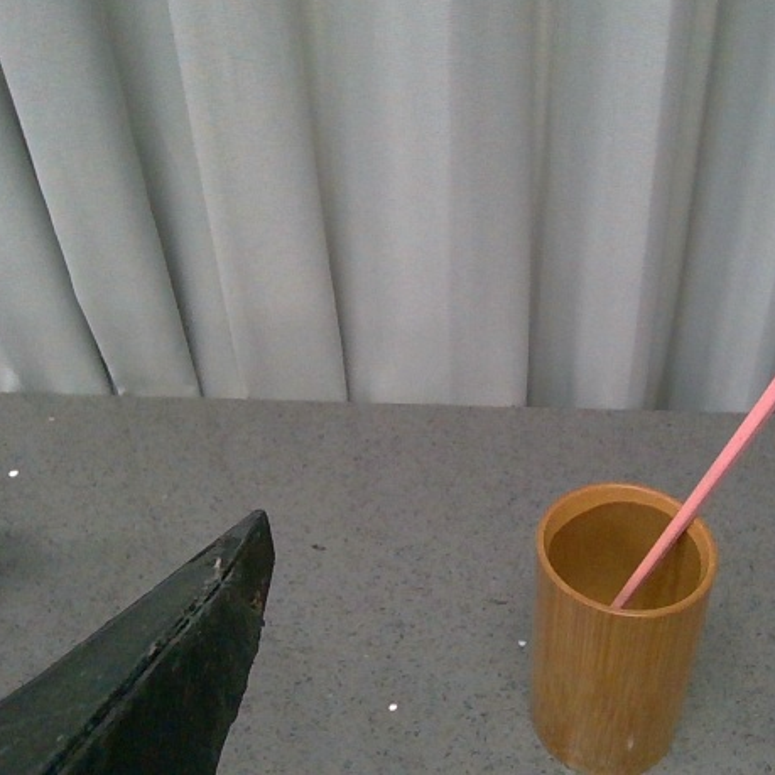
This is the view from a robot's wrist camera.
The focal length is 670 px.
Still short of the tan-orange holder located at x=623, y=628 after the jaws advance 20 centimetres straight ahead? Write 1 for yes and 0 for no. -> 0
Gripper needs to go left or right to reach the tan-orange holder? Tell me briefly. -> I'd say right.
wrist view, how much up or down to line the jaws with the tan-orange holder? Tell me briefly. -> Roughly 16.3 centimetres down.
